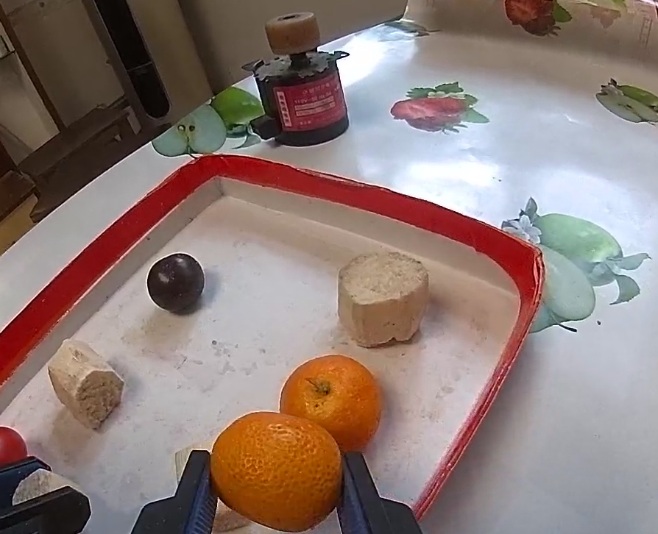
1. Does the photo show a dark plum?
yep
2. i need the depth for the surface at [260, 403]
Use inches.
6.8
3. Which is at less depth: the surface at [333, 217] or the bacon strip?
not in view
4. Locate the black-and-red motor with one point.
[304, 95]
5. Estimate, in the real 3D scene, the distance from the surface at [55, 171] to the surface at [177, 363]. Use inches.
52.2
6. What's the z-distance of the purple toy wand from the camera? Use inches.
purple toy wand not found
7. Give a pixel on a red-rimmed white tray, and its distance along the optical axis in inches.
[512, 349], 5.7 inches
